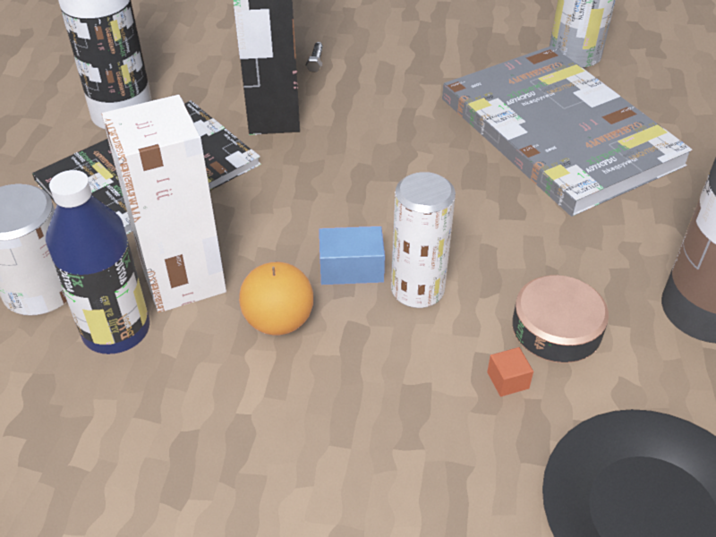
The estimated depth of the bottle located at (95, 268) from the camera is 71.2 centimetres.
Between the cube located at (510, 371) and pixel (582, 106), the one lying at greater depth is pixel (582, 106).
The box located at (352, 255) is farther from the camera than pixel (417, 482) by 12.5 centimetres.
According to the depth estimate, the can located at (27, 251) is 76.3 centimetres from the camera.
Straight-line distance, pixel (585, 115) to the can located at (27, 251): 63.8 centimetres.
